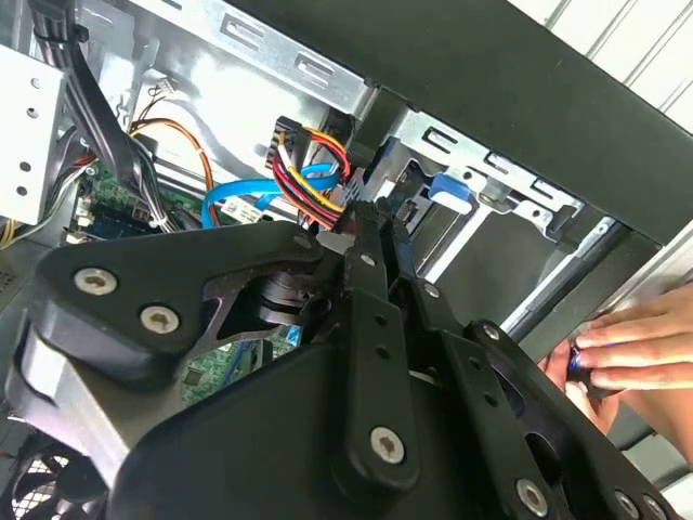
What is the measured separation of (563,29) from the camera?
0.285 meters

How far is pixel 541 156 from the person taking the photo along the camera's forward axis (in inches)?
5.67

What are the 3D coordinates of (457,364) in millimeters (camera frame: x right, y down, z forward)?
(24, 22, 89)

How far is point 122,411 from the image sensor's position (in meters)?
0.063

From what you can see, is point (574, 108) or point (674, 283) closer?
point (574, 108)

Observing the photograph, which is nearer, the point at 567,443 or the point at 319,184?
the point at 567,443

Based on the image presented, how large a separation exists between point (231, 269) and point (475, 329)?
67 millimetres

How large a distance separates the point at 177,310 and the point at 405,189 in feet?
0.403

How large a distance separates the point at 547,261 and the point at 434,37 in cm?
11.2

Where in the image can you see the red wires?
(335, 143)

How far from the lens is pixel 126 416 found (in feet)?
0.204

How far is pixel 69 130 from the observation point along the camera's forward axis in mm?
207

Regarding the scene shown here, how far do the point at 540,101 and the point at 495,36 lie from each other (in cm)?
2.6

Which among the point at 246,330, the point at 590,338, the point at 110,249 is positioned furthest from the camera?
the point at 590,338

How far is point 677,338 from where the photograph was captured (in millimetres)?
374

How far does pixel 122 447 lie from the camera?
0.193 feet

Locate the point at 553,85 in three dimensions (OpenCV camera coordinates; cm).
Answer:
(6.5, -5.3, 13.1)

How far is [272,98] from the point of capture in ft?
0.954
